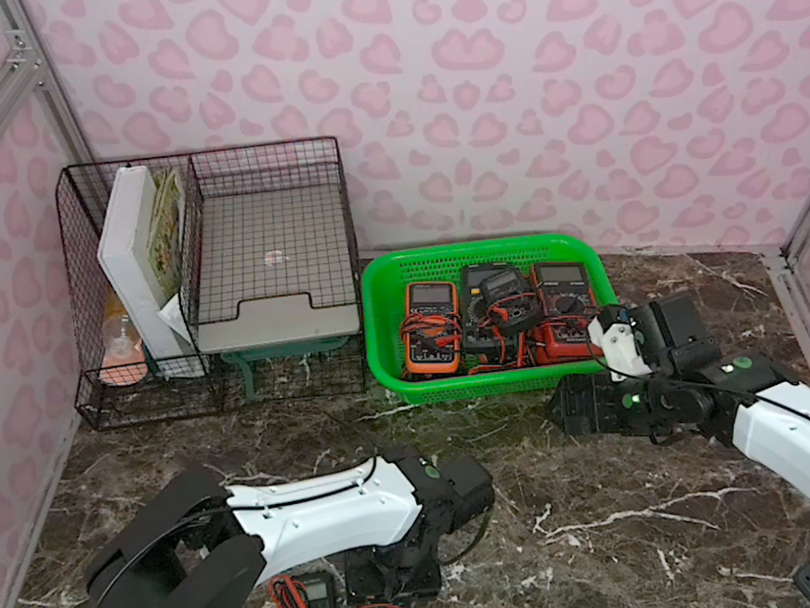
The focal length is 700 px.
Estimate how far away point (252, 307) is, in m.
0.895
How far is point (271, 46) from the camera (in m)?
0.978
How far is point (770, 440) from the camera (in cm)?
55.6
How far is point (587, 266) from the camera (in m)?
1.092
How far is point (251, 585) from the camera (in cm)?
46.0
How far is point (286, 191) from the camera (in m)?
1.158
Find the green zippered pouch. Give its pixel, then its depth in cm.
(277, 268), 93.4 cm
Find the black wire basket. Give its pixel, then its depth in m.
(166, 260), 0.976 m
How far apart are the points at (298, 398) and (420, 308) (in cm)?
22.7
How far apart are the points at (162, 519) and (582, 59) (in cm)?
82.5
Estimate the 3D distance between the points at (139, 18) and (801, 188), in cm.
106.2
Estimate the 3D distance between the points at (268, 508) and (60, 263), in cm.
65.7
